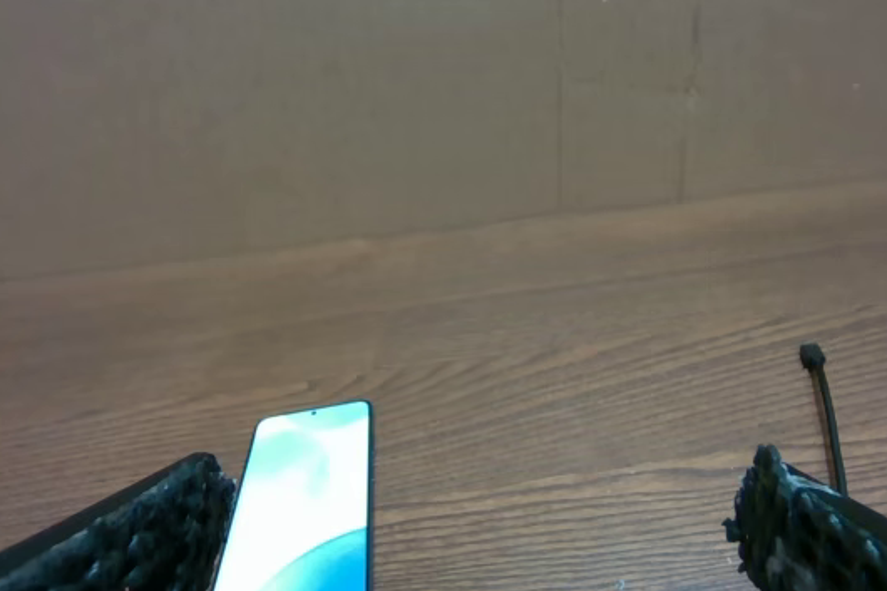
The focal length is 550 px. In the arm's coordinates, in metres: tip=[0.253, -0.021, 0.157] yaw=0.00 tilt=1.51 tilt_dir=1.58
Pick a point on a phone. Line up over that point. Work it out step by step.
Phone: pixel (298, 539)
Spot straight below the gripper: below the picture
Offset right in the picture ≈ -0.108 m
Offset up in the picture ≈ 0.111 m
Picture right, in the arm's axes = (cos(yaw), sin(yaw)) = (cos(0.00), sin(0.00)) = (1.000, 0.000)
Picture up, in the arm's axes = (-sin(yaw), cos(yaw)) = (0.000, 1.000)
Move = offset right · picture right + offset up · picture up = -0.108 · (1.000, 0.000) + 0.111 · (0.000, 1.000) = (-0.108, 0.111) m
Goal = tip + move = (0.253, -0.021) + (-0.108, 0.111) = (0.145, 0.090) m
Distance to move = √((-0.108)² + 0.111²) = 0.155 m
Already lined up (within 0.02 m)? 0.155 ≥ 0.02, so no
